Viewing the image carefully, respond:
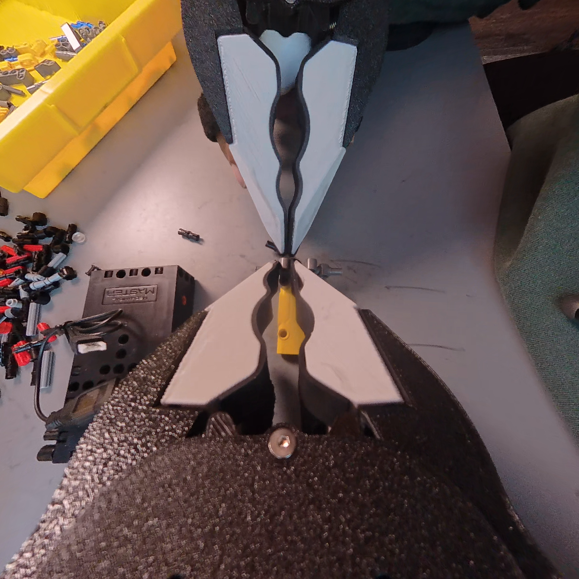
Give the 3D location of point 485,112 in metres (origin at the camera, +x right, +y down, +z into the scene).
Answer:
(0.161, -0.146, 0.200)

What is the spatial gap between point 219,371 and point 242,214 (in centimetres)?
14.3

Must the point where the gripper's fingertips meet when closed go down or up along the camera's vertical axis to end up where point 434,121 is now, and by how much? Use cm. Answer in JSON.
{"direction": "up", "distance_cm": 12.5}

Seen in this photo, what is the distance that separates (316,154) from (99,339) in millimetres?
136

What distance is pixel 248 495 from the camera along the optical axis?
0.045 meters

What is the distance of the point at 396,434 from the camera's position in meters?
0.058

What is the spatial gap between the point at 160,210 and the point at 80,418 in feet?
0.483

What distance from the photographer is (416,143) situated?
0.644 ft

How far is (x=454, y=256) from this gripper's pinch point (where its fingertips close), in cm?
11.4

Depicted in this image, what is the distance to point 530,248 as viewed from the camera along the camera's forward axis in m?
0.131

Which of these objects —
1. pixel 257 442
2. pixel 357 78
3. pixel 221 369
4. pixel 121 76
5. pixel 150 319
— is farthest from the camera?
pixel 121 76

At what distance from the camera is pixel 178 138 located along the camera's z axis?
215 millimetres

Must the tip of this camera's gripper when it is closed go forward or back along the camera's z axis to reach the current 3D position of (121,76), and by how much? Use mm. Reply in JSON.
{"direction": "forward", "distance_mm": 41}

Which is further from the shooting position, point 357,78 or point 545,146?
point 545,146

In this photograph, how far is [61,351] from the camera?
0.164 m

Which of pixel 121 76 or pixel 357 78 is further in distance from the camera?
pixel 121 76

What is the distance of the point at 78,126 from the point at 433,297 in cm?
28.6

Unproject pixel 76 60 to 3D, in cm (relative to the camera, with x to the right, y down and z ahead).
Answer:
(-15.2, -16.4, 17.4)

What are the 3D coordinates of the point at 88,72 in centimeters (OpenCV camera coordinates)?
(-14.6, -15.7, 17.6)

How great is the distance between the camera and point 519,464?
0.129 metres

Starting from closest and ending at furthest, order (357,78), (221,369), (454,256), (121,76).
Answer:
(221,369) < (357,78) < (454,256) < (121,76)

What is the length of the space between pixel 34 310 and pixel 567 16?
2.306 meters

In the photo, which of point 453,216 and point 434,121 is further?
point 434,121

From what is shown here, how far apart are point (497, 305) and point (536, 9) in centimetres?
211.2

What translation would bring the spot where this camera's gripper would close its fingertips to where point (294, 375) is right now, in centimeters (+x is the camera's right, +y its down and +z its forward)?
(0.3, 6.8, -0.2)

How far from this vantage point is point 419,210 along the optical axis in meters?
0.178

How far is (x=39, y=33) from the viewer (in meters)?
0.269
